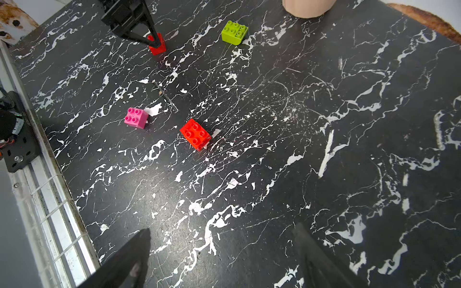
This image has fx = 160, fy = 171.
Question: Can you tell whether the red lego at (197,136) is broader than 69 millimetres? Answer yes or no.
Answer: No

Question: what is distance between the pink brick at (136,116) and the red lego at (197,136)
Use mm. Roughly is fine.
Answer: 143

Question: Work out how far the lime green brick at (233,33) is from the camera's viewpoint. Use mm. Roughly is fine.
Answer: 335

